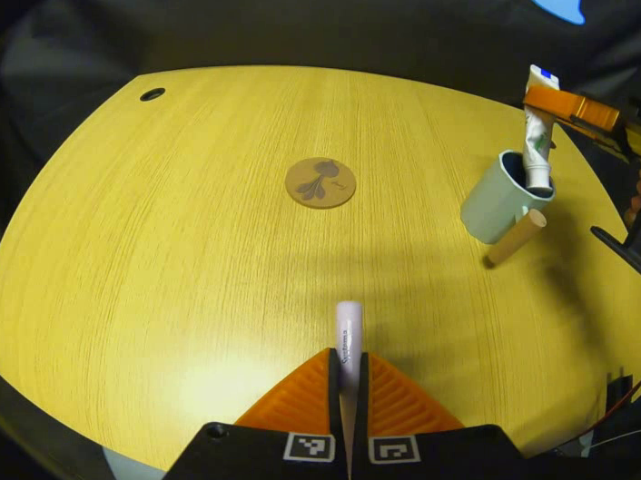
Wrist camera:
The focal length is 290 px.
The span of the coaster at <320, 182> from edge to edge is 8.6 centimetres.
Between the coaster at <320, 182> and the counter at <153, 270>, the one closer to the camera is the counter.
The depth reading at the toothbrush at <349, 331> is 14.3 centimetres.
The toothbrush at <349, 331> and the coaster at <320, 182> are 23.9 centimetres apart.
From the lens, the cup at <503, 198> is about 28.3 centimetres away.
